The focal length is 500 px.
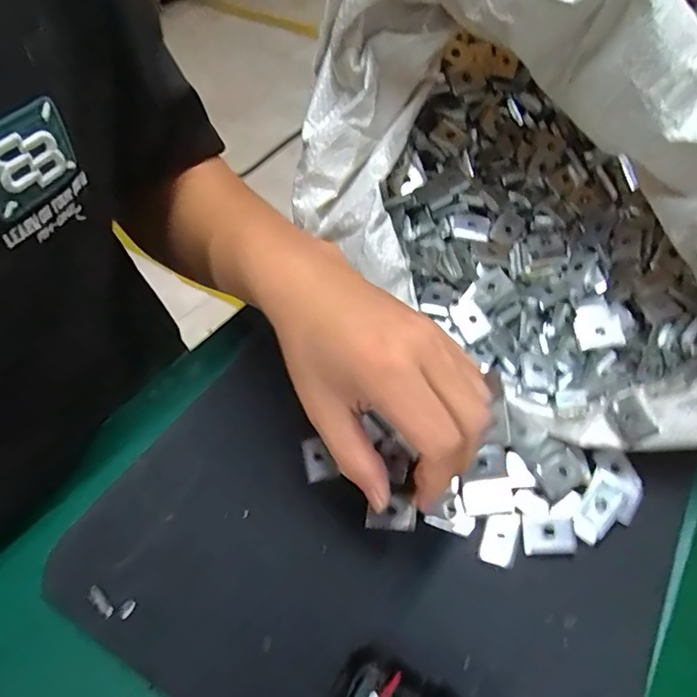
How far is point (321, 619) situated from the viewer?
25.8 centimetres

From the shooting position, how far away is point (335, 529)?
11.25 inches

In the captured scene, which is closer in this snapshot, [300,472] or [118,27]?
[118,27]

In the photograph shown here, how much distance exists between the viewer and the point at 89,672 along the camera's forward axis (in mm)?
265

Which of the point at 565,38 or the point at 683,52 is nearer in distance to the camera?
the point at 683,52

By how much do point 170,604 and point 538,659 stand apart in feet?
0.62

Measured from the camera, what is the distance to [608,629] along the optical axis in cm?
23.9

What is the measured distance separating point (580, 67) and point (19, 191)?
11.20 inches

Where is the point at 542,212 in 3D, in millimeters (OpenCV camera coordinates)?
(156, -108, 386)

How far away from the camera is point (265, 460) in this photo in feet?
1.04

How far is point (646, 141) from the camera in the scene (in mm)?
262

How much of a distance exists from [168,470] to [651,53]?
350 mm

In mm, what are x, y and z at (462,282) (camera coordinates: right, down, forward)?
(81, -45, 342)

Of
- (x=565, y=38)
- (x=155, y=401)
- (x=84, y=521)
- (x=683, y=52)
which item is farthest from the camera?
(x=155, y=401)

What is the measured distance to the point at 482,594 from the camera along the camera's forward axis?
25.7 cm

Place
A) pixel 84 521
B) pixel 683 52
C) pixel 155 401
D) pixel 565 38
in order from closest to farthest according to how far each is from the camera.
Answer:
pixel 683 52
pixel 565 38
pixel 84 521
pixel 155 401

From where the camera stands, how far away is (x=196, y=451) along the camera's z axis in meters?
0.33

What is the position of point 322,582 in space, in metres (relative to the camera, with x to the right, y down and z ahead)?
(-0.012, 0.124, 0.270)

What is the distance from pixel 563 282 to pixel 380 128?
0.569ft

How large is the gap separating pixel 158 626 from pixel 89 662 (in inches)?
1.42

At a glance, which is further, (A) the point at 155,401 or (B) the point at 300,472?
(A) the point at 155,401

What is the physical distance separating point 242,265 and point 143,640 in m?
0.20

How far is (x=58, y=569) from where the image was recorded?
11.64 inches
